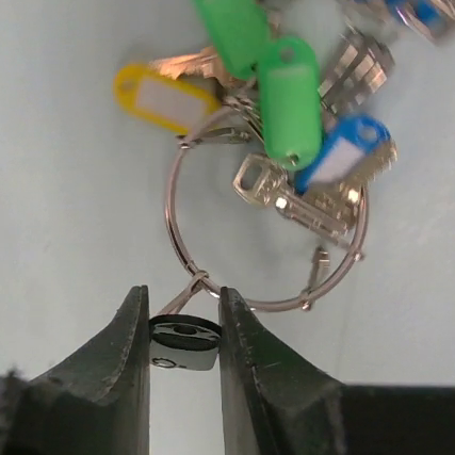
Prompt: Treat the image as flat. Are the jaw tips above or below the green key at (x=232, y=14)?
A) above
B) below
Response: B

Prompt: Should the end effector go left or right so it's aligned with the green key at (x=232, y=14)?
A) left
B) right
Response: B

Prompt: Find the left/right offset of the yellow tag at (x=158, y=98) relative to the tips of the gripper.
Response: 1.4 centimetres to the left

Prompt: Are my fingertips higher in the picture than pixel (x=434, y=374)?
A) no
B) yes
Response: B

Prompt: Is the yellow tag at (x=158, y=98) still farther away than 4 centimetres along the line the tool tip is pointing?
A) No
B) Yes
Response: B

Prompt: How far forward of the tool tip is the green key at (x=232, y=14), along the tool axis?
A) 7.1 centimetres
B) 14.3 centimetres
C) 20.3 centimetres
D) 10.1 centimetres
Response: D

